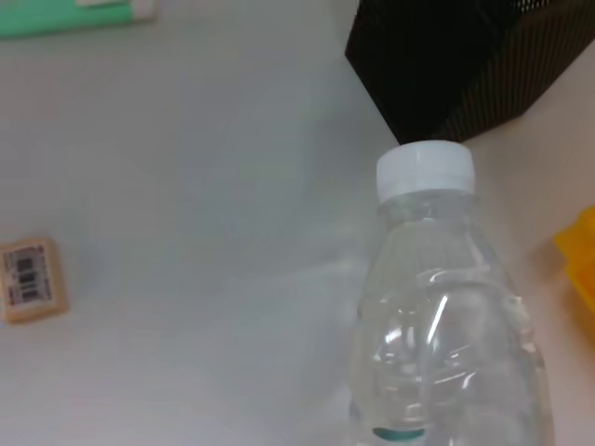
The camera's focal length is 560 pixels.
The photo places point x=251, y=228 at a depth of 0.258 meters.
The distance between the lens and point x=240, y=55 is 0.286 meters.
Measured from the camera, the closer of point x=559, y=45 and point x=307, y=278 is point x=559, y=45.
